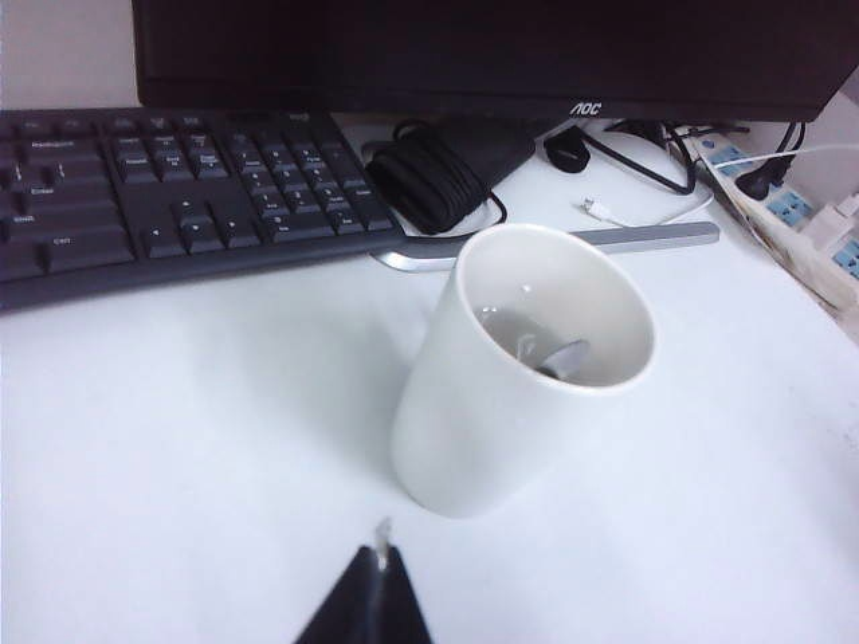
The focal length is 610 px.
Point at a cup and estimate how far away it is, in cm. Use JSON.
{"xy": [481, 421], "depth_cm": 22.0}
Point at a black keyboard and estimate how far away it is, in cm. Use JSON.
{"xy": [121, 197], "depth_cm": 31.9}
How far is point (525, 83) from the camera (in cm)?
37.0
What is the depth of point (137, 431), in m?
0.270
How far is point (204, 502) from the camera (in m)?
0.260
